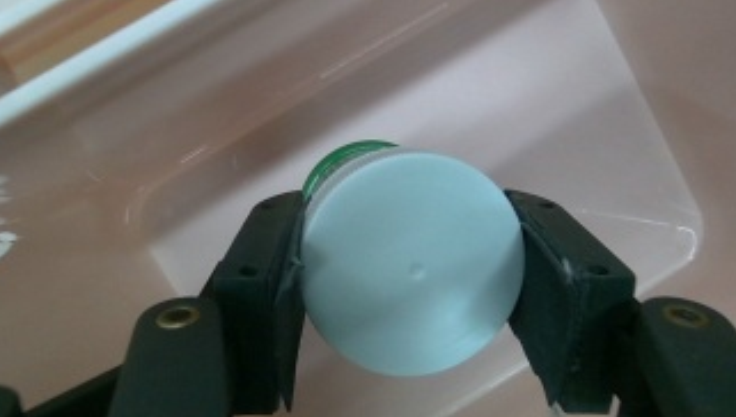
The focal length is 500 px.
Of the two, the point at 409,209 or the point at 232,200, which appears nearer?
the point at 409,209

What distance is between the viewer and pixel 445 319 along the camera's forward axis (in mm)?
90

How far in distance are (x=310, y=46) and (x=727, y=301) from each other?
0.19 m

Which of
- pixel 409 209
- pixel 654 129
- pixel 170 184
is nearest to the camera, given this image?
pixel 409 209

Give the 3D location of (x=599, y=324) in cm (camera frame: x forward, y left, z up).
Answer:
(7.5, -3.4, -1.7)

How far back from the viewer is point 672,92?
19.8 cm

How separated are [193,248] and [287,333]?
4.87 inches

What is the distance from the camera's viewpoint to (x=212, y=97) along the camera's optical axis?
0.18m

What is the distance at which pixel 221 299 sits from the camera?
0.07m

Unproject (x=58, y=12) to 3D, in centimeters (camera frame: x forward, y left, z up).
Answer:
(17.2, 11.0, 7.0)

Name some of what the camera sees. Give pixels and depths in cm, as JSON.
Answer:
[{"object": "pale round-capped bottle", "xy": [409, 257], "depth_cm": 8.8}]

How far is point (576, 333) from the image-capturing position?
0.07 m

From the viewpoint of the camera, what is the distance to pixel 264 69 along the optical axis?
0.19m

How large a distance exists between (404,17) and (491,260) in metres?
0.13

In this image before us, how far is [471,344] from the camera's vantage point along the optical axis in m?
0.09

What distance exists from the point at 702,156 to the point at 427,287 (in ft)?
0.56

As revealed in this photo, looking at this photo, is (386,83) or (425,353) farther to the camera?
(386,83)

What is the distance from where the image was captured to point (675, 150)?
0.21 metres
